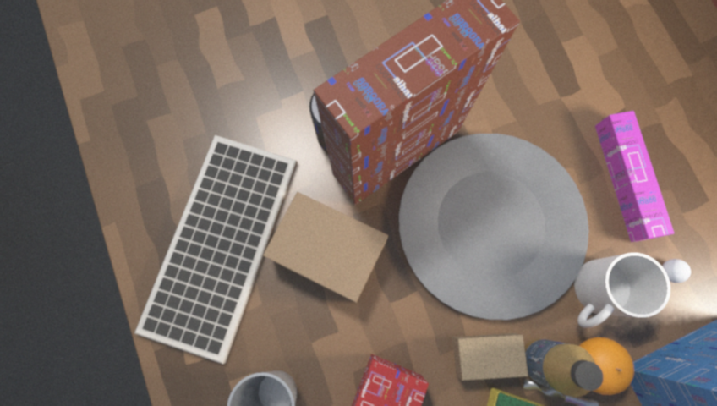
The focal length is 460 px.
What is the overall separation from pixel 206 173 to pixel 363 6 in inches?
14.48

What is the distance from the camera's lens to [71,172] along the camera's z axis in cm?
150.1

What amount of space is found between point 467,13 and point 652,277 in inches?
16.65

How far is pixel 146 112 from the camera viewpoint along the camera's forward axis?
2.345ft

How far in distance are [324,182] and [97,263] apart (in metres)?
1.089

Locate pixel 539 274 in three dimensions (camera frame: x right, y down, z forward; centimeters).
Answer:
(25.4, 10.0, 64.8)

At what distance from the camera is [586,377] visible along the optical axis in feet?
1.637

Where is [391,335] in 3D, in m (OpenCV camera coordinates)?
(0.045, 0.184, 0.641)

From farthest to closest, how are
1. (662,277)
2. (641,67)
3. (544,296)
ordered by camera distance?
(641,67)
(544,296)
(662,277)

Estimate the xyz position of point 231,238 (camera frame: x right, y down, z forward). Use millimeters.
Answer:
(-180, 50, 655)

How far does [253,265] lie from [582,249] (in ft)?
1.523

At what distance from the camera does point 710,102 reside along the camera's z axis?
2.331 feet

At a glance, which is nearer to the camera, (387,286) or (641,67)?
(387,286)

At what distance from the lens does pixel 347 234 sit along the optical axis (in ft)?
1.976

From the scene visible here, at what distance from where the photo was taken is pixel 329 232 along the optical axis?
1.979 ft

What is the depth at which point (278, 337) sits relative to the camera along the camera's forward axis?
2.105 ft

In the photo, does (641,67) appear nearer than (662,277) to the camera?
No

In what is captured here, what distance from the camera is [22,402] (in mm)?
1352

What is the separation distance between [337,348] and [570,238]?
362mm

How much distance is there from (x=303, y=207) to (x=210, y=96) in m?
0.258

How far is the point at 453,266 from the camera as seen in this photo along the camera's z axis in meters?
0.654

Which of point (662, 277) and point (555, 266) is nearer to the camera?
point (662, 277)

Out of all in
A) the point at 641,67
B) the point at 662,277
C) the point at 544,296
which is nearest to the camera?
the point at 662,277
